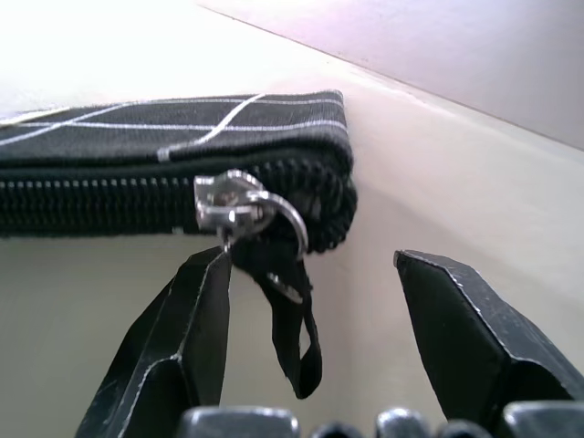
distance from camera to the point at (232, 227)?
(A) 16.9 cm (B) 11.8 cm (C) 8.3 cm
C
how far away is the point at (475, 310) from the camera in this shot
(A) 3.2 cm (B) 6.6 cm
B
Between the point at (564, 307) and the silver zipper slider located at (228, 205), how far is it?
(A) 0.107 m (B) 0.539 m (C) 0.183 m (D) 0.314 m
A
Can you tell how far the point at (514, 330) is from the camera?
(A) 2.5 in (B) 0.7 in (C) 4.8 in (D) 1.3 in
A
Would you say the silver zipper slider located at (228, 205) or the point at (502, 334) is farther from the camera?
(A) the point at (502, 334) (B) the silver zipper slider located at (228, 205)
B
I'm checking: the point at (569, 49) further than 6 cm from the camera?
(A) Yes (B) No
A
